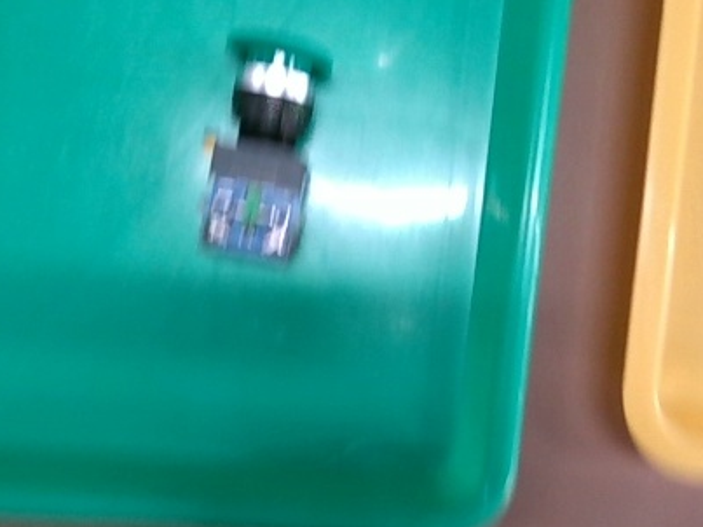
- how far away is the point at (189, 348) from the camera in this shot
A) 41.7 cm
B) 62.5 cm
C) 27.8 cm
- C)
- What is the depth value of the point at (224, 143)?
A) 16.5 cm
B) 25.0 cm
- B)
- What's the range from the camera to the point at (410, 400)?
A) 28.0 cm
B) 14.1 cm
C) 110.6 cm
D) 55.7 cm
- A)
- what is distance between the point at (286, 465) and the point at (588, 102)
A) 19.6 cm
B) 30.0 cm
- A)
